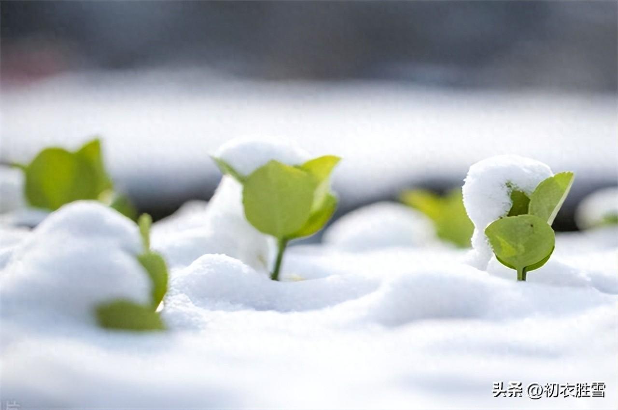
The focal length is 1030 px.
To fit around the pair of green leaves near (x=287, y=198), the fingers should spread three centimetres.
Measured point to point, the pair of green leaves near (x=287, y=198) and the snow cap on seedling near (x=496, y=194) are seven centimetres apart.
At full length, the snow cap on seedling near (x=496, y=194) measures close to four centimetres.
